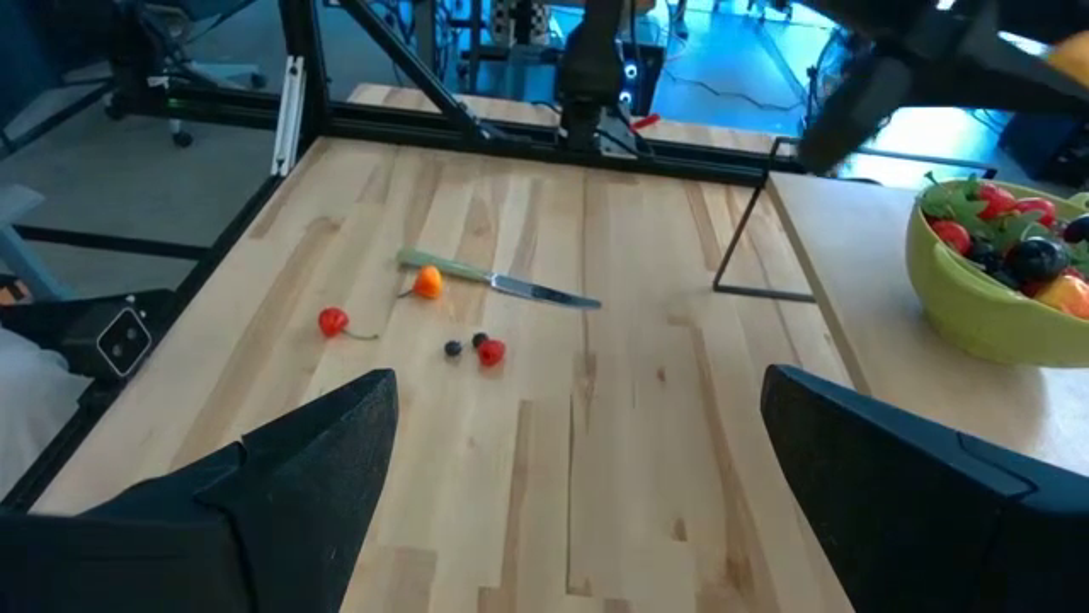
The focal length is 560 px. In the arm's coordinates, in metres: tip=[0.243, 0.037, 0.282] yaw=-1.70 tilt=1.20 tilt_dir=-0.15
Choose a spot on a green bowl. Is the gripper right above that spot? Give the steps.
Green bowl: at (1008, 329)
Spot straight below the gripper: below the picture
Error right in the picture ≈ 0.250 m
Error up in the picture ≈ 0.147 m
Picture right, in the arm's axes = (cos(yaw), sin(yaw)) = (cos(-1.70), sin(-1.70)) = (-0.129, -0.992)
Picture up, in the arm's axes = (-sin(yaw), cos(yaw)) = (0.992, -0.129)
Move = error right × picture right + error up × picture up = 0.250 × (-0.129, -0.992) + 0.147 × (0.992, -0.129) = (0.114, -0.267) m
Goal = tip + move = (0.243, 0.037) + (0.114, -0.267) = (0.357, -0.230) m
Distance to move = √(0.114² + (-0.267)²) = 0.290 m
Lined up (within 0.02 m)? 0.290 ≥ 0.02, so no
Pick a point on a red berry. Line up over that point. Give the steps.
Red berry: at (950, 230)
Spot straight below the gripper: below the picture
Error right in the picture ≈ 0.242 m
Error up in the picture ≈ 0.212 m
Picture right, in the arm's axes = (cos(yaw), sin(yaw)) = (cos(-1.70), sin(-1.70)) = (-0.129, -0.992)
Picture up, in the arm's axes = (-sin(yaw), cos(yaw)) = (0.992, -0.129)
Move = error right × picture right + error up × picture up = 0.242 × (-0.129, -0.992) + 0.212 × (0.992, -0.129) = (0.179, -0.267) m
Goal = tip + move = (0.243, 0.037) + (0.179, -0.267) = (0.422, -0.230) m
Distance to move = √(0.179² + (-0.267)²) = 0.321 m
Lined up before the move (within 0.02 m)? 0.321 ≥ 0.02, so no
